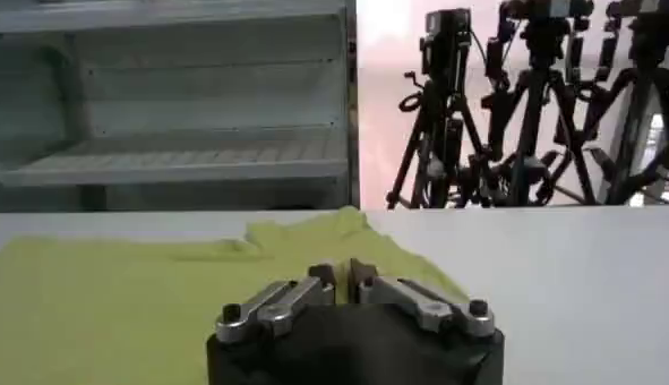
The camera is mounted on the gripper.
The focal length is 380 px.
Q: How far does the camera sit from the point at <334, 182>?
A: Somewhere near 1279 mm.
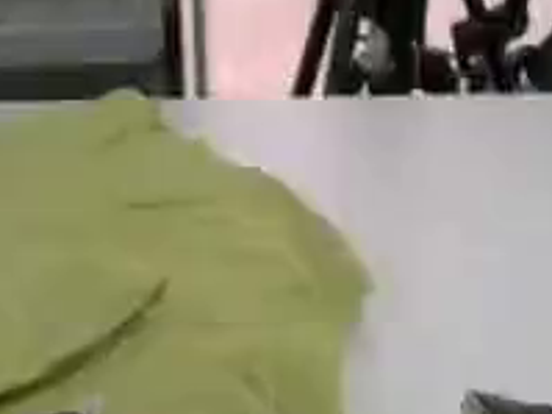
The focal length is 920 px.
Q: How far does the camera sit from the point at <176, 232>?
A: Somewhere near 385 mm.
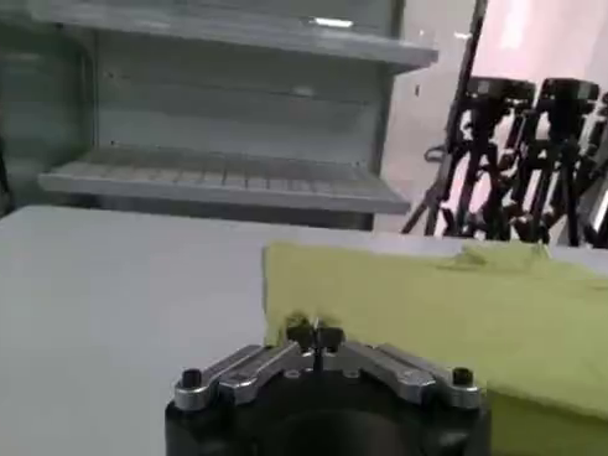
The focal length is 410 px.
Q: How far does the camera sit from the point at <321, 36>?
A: Somewhere near 919 mm.
